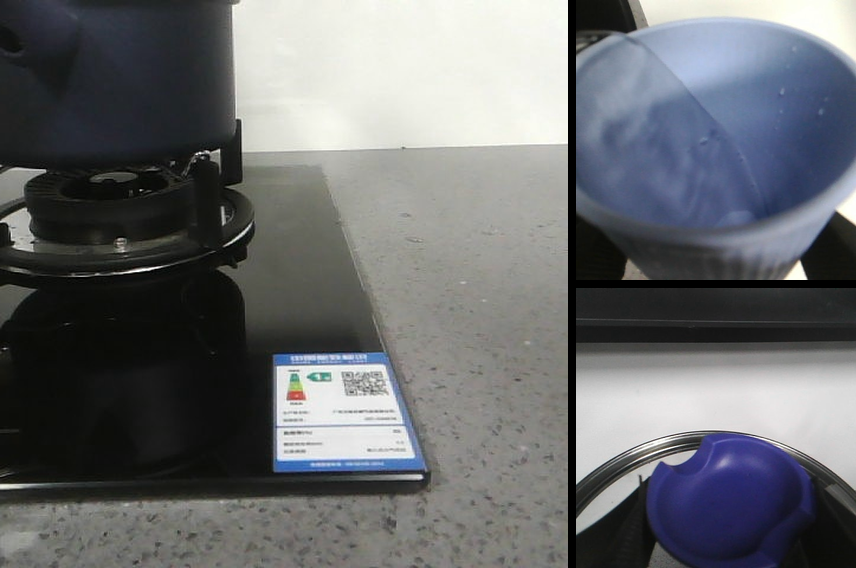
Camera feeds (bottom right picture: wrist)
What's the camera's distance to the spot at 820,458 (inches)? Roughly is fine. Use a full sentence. The spot at 820,458 has a depth from the camera of 19 in.
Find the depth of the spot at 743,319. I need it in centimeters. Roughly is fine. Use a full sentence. From where the picture was taken, the spot at 743,319 is about 30 cm away.
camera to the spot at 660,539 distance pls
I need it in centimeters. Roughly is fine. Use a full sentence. Measured from the camera, the spot at 660,539 is 9 cm away.
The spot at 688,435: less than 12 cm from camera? No
